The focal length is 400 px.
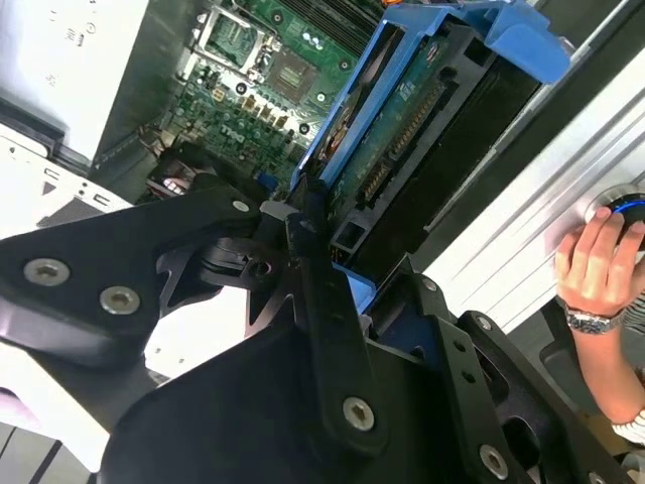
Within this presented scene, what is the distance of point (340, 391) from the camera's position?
0.065 m

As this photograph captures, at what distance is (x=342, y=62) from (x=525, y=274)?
363mm

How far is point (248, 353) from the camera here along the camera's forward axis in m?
0.073

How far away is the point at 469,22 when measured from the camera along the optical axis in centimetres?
10.3

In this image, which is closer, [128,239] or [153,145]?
[128,239]

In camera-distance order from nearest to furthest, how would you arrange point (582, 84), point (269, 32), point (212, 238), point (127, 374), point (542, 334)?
point (127, 374) < point (212, 238) < point (582, 84) < point (269, 32) < point (542, 334)

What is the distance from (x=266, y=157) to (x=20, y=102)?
0.726ft

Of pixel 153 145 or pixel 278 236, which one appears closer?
pixel 278 236

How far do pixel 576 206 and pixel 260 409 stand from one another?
0.521m

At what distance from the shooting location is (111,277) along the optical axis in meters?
0.070

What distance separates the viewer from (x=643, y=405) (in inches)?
24.10

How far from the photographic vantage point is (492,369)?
10.5cm

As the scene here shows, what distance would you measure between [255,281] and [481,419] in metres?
0.062

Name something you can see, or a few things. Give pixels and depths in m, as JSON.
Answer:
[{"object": "round button", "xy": [616, 203], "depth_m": 0.444}]

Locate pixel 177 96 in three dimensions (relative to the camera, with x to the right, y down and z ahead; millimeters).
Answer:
(-146, -148, 408)

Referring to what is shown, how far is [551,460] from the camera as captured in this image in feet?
0.273

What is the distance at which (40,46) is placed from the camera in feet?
0.840

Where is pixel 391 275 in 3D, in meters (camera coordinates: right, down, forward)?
(0.023, 0.011, 0.128)
